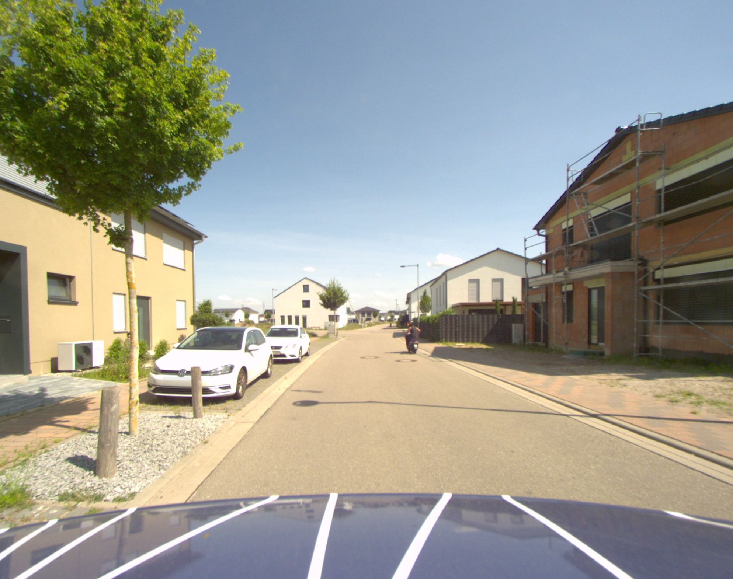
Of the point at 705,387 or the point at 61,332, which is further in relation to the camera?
the point at 61,332

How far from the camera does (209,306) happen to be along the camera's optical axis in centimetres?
5506

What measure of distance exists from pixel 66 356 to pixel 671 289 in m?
16.2

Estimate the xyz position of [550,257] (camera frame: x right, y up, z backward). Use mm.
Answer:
(7935, 1318, -15851)

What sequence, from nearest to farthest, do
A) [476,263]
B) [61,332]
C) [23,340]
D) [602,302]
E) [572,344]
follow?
1. [23,340]
2. [61,332]
3. [602,302]
4. [572,344]
5. [476,263]

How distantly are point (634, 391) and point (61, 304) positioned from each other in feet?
47.2

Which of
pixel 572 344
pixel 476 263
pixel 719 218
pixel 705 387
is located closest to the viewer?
pixel 705 387

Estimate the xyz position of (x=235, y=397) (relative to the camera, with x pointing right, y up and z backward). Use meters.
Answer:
(-2.57, -2.09, -6.10)

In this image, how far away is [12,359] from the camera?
253 inches

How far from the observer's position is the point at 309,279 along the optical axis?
6130cm

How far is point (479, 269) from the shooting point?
31350mm

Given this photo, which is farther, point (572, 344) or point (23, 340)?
point (572, 344)

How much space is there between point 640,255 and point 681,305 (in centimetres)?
209

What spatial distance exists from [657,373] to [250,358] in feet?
33.6

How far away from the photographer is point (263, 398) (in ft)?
23.4

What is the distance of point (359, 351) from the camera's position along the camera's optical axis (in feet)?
61.2

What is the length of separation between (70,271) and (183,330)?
6.66 m

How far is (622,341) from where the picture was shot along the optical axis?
11.8 metres

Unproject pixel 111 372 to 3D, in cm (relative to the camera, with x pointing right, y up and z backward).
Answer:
(-684, -219, -814)

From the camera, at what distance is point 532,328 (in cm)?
2054

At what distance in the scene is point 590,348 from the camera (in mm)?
14213

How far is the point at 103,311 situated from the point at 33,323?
244 centimetres

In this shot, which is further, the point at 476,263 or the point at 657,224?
the point at 476,263
